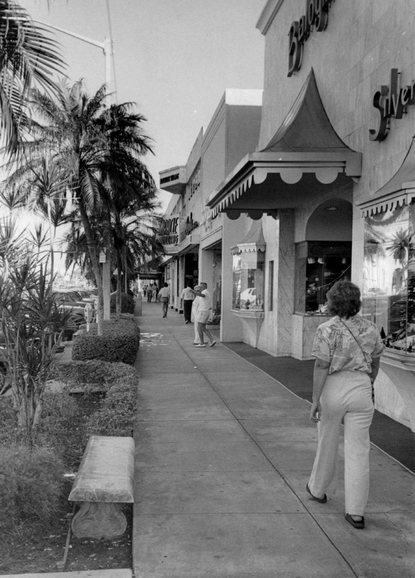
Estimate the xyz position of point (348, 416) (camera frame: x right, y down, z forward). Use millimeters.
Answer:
(1051, 952, 4344)

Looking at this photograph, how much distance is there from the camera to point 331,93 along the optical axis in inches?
384

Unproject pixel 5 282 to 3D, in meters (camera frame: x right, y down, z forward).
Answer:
(-2.09, -0.07, 6.05)

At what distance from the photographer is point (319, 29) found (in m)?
10.1

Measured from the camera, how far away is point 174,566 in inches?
144

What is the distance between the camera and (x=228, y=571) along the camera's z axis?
3598mm

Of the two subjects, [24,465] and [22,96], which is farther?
[22,96]

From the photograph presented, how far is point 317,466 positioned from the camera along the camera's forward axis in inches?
183

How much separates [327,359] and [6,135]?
4592 millimetres

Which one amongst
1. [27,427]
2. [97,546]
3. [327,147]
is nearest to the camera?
[97,546]

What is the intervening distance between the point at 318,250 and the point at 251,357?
300cm

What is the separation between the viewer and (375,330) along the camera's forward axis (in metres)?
4.47

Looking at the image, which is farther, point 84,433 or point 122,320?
point 122,320

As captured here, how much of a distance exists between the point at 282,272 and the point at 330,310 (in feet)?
29.1

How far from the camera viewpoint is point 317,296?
12.6m

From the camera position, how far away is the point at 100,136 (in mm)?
14328

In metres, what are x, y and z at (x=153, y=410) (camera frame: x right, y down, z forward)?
(-0.74, 1.66, 7.97)

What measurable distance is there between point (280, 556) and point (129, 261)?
31597 millimetres

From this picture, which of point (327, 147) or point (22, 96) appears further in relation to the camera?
point (327, 147)

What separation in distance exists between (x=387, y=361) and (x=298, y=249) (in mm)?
6705

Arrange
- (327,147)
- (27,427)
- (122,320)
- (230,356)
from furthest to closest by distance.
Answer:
(122,320), (230,356), (327,147), (27,427)

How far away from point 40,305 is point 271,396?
4384 millimetres

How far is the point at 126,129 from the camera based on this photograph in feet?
51.5
